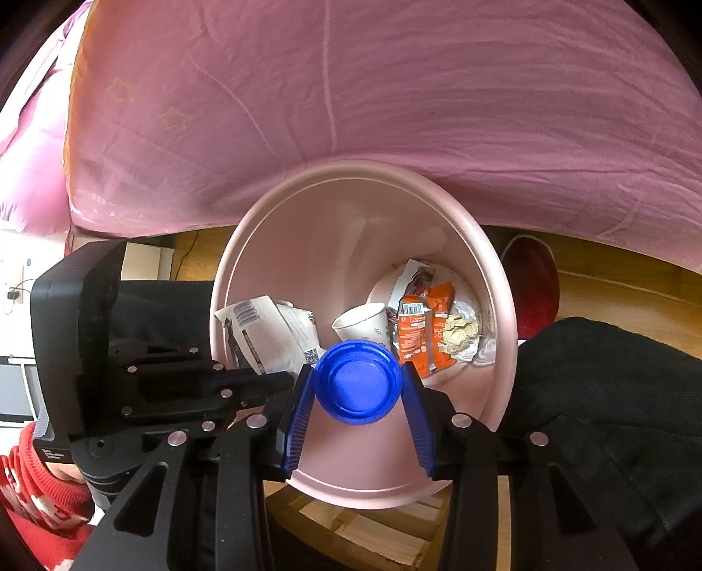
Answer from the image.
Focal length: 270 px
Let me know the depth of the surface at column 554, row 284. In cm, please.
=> around 28.2 cm
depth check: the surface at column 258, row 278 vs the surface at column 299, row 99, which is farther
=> the surface at column 258, row 278
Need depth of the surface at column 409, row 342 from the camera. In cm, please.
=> around 35.9 cm
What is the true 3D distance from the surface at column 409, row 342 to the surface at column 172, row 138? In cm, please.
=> around 34.8 cm
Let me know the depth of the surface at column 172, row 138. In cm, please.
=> around 12.7 cm
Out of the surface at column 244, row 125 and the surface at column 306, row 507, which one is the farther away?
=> the surface at column 306, row 507
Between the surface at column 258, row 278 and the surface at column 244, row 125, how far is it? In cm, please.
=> around 16.5 cm
